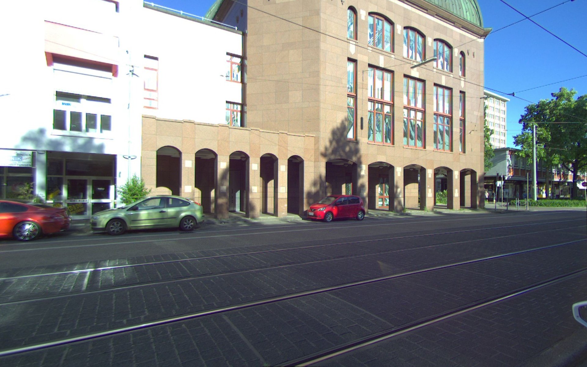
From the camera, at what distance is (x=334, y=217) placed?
16.9 meters

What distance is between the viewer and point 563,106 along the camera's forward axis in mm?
42565

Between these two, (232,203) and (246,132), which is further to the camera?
(232,203)

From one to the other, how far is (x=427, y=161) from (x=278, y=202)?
14.2 m

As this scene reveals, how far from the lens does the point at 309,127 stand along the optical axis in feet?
62.6

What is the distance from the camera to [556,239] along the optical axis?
933cm

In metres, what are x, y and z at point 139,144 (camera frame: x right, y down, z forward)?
(-7.29, -1.85, 14.08)

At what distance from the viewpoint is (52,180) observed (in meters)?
17.6

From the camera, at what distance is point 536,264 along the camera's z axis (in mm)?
6277

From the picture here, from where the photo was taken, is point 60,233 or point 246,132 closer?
point 60,233

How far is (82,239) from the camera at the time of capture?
11.7 metres

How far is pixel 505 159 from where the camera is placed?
46.3m

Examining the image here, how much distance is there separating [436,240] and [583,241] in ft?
13.9

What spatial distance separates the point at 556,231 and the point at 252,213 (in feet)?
43.7

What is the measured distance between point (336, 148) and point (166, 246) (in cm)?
1306

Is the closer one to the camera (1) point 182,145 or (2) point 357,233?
(2) point 357,233

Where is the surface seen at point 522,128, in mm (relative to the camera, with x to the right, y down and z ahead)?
(34057, -8236, 45136)

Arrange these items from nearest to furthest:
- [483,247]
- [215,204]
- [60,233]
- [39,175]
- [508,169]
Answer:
1. [483,247]
2. [60,233]
3. [39,175]
4. [215,204]
5. [508,169]

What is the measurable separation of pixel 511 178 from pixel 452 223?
46883 mm

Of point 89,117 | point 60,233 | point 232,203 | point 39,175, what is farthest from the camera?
point 232,203

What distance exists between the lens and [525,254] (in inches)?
300

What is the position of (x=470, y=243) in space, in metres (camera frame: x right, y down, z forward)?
(5.12, 1.62, 8.83)

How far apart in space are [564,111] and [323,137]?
139ft
